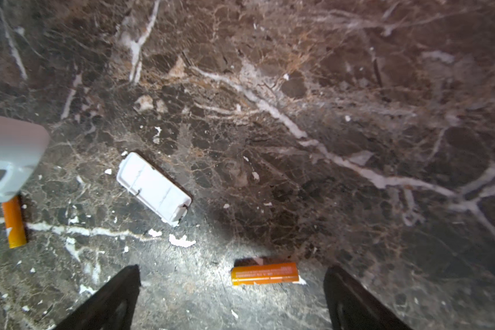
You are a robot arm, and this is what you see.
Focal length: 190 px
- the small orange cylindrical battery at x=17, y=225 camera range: 16.8 centimetres.
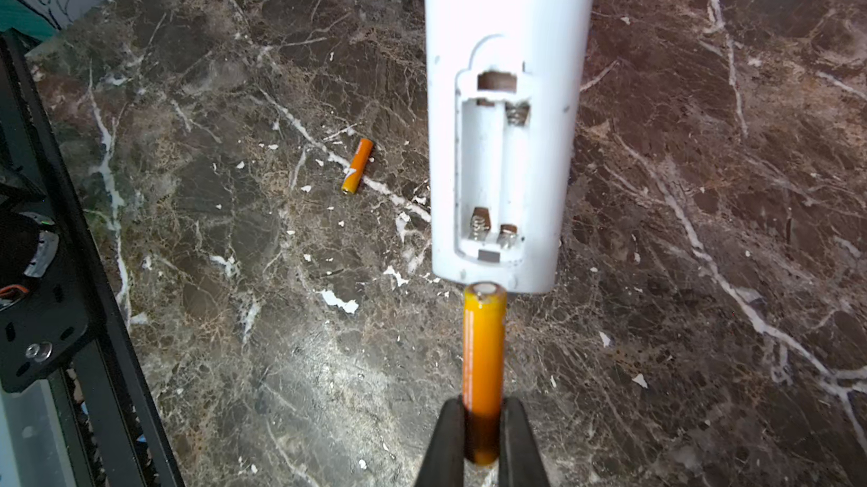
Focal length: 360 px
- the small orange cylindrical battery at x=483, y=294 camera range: 8.0 centimetres.
